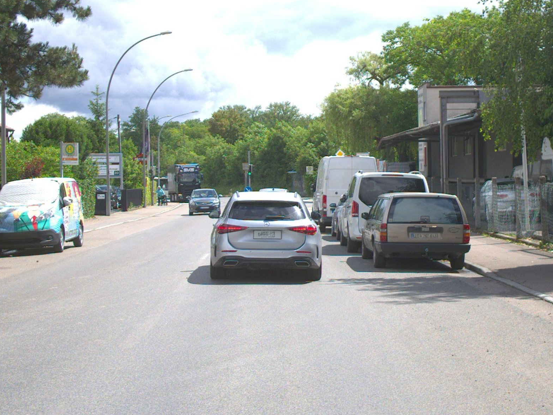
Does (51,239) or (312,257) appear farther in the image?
(51,239)

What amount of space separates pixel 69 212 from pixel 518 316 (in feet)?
54.8

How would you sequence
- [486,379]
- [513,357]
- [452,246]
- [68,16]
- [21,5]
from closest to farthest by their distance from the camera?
[486,379] → [513,357] → [452,246] → [21,5] → [68,16]

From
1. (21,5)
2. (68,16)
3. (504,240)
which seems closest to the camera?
(21,5)

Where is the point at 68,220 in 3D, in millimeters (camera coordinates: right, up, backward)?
(-5026, -304, -29230)

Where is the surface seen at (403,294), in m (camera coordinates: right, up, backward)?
(1.84, -1.25, -17.58)

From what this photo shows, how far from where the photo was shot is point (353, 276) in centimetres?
2088

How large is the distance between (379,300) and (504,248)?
12153mm

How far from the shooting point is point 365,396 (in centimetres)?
886

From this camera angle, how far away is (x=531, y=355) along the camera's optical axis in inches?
441

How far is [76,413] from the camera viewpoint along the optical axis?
326 inches

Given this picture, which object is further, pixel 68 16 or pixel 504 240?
pixel 504 240

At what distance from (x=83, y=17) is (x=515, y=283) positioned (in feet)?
41.0

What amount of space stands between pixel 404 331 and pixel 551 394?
13.2 ft

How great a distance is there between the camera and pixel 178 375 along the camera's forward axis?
9.77 meters

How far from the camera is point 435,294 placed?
694 inches

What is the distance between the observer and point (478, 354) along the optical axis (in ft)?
37.1

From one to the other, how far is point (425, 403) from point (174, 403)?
1796 millimetres

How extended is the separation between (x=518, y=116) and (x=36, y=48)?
1244cm

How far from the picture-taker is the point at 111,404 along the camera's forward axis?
335 inches

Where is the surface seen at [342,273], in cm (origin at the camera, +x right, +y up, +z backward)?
(117, -116, -2153)

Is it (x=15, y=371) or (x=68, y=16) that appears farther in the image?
(x=68, y=16)

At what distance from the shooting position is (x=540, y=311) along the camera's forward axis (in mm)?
15389
